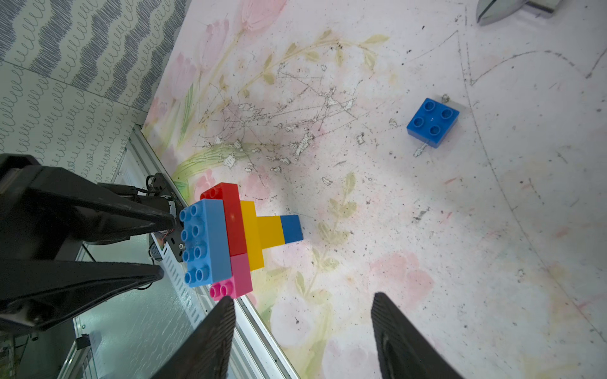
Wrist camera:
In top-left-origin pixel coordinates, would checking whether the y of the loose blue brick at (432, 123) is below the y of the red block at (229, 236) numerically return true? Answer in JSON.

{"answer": "yes"}

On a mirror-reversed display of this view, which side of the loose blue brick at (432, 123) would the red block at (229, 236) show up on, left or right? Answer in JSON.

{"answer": "right"}

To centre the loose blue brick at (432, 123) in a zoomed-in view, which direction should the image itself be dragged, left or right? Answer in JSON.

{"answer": "left"}

